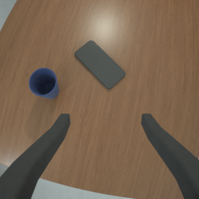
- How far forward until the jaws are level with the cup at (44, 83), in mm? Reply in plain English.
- Depth-wise, along the approach, the cup at (44, 83) lies in front of the fingers by 320 mm.
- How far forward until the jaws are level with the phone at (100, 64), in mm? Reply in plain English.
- Depth-wise, along the approach, the phone at (100, 64) lies in front of the fingers by 370 mm.
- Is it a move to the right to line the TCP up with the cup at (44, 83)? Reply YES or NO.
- NO
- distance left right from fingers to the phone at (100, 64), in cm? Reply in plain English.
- The lateral shift required before the jaws line up with the phone at (100, 64) is 1.0 cm left.
